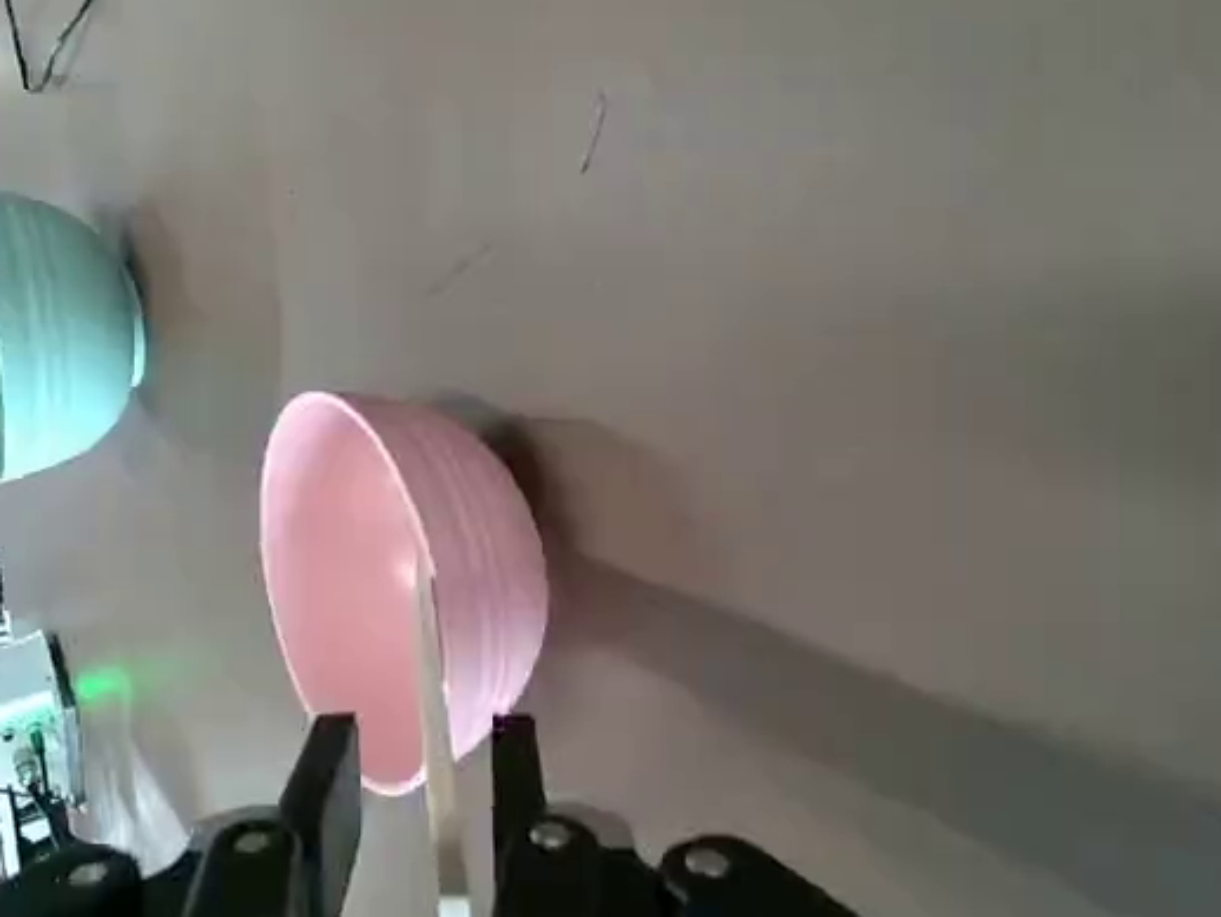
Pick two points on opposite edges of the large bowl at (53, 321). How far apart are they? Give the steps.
Physical size ≈ 16.3 cm
Edge pixels: (34, 201), (70, 456)
Size in pixels = √((70 - 34)² + (456 - 201)²) = 258 px
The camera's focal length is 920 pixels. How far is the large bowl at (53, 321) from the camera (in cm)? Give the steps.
Distance from the camera = focal length × physical size / size in pixels = 920 × 16.3 / 258 = 58.1 cm
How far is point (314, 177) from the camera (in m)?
0.38
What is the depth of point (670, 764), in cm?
24.4
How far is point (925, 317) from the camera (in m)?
0.17
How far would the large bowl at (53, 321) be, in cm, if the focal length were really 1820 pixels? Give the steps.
Distance from the camera = focal length × physical size / size in pixels = 1820 × 16.3 / 258 = 115.0 cm
